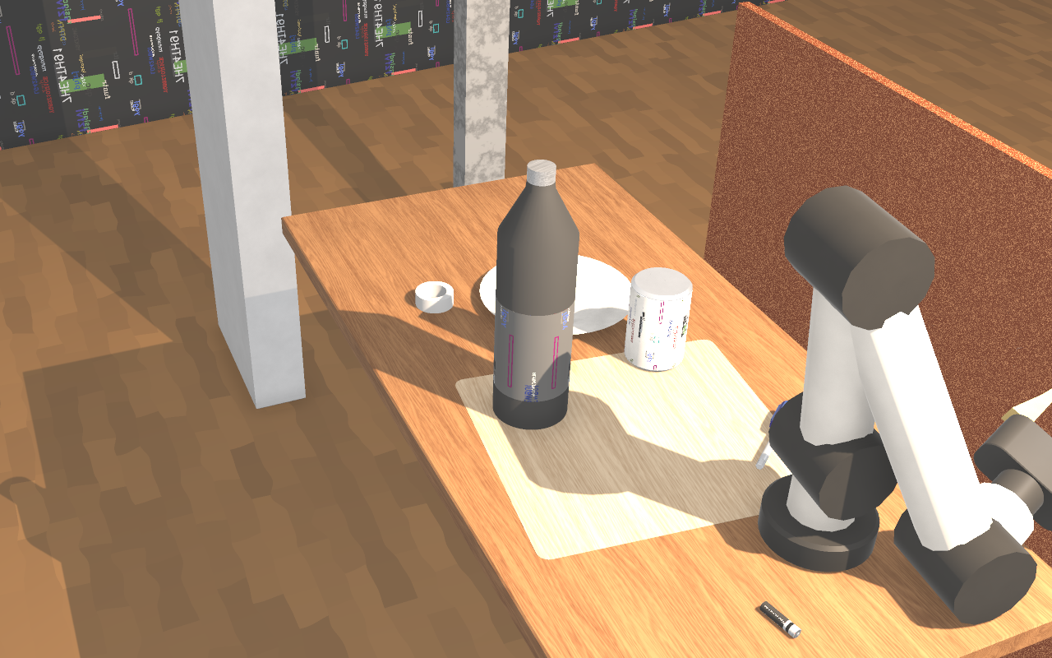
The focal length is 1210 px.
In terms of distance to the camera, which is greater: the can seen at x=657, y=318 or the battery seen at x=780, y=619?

can

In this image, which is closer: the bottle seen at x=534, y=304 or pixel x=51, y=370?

bottle seen at x=534, y=304

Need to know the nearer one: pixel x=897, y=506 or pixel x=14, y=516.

pixel x=897, y=506

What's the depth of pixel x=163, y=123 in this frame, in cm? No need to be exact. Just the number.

380

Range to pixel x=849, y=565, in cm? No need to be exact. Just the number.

120

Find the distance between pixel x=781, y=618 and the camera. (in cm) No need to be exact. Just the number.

114

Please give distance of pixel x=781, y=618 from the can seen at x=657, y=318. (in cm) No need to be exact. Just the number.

42

